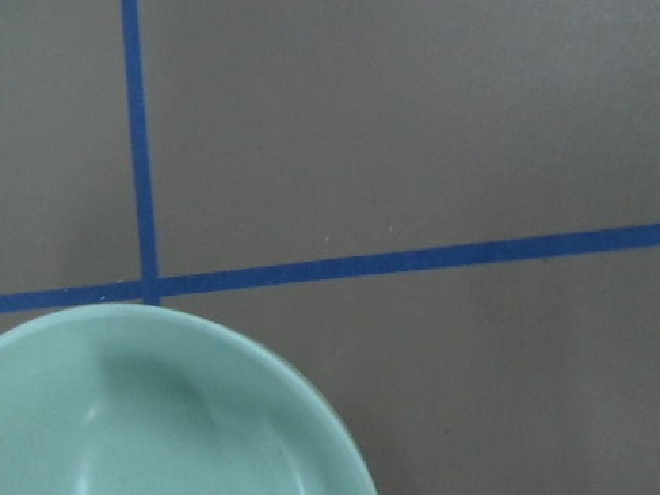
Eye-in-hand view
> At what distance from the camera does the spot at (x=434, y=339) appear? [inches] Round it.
about 12 in
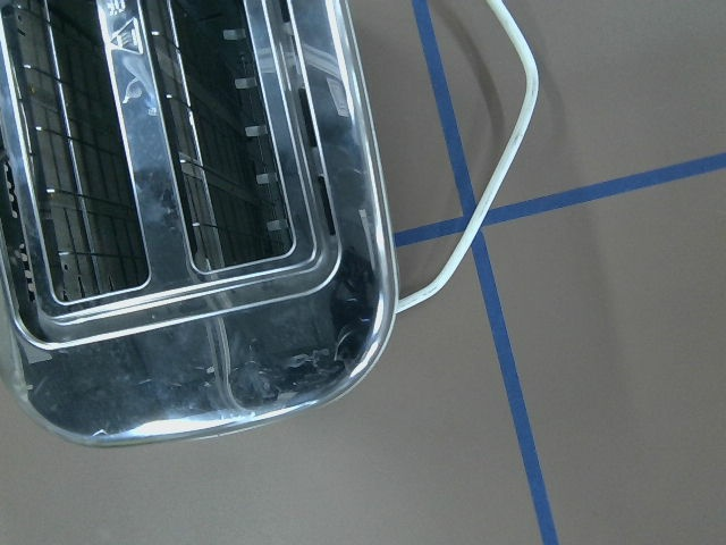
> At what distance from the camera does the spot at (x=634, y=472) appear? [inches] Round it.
about 14 in
